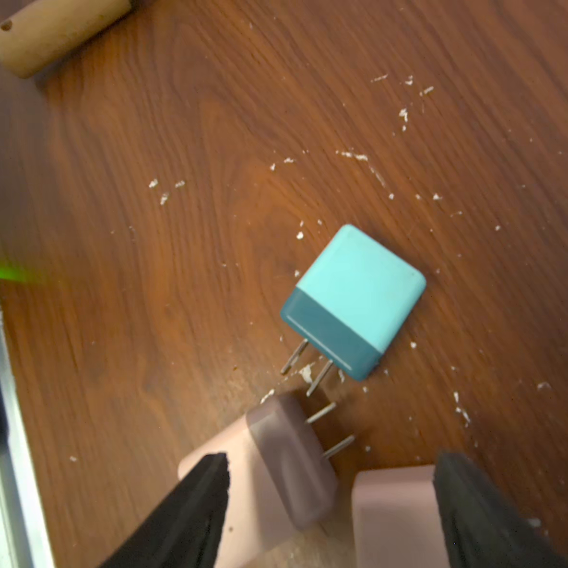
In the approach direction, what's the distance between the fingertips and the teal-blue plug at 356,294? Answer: 45 millimetres
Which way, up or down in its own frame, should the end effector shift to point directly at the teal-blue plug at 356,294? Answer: Up
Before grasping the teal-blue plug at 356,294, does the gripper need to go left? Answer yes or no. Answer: No
